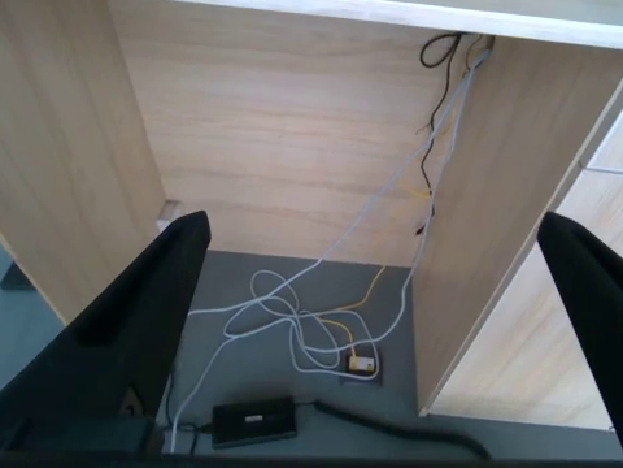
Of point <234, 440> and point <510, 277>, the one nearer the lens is point <510, 277>.
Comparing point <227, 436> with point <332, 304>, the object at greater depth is point <332, 304>.
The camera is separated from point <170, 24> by 89.1 centimetres.
